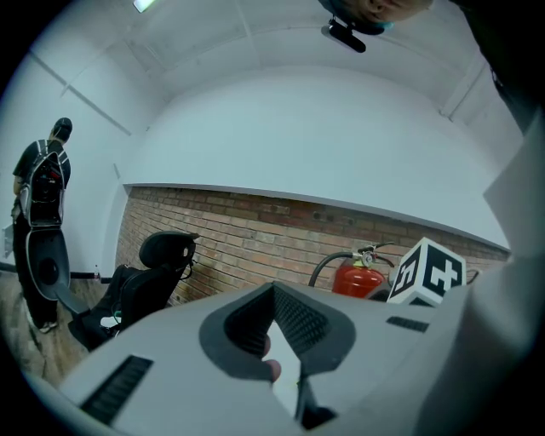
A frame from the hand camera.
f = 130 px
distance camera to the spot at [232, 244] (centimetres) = 75.4
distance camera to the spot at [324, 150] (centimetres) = 60.5
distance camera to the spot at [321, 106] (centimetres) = 65.9
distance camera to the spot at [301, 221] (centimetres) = 70.9
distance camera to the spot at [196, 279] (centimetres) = 74.4
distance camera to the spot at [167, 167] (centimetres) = 86.1
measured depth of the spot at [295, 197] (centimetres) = 63.9
